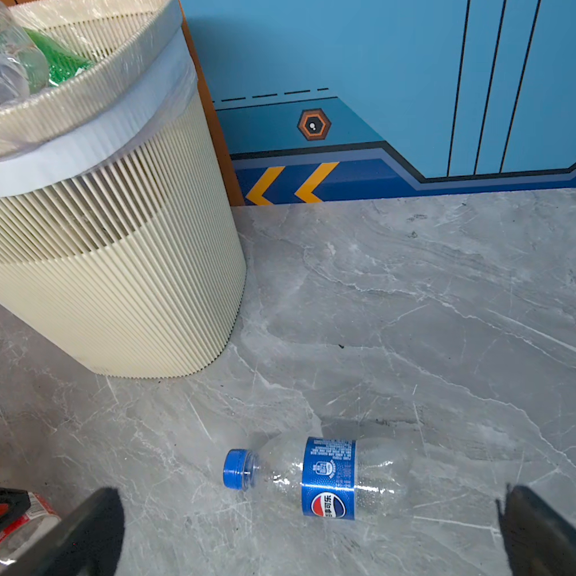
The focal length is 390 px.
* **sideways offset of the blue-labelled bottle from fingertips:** Right by 1.1 in.
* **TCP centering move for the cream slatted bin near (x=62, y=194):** Left by 6.3 in, up by 0.9 in.
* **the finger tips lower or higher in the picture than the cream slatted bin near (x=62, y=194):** Lower.
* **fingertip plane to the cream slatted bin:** 7.5 in.
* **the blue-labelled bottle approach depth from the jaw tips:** 5.6 in.
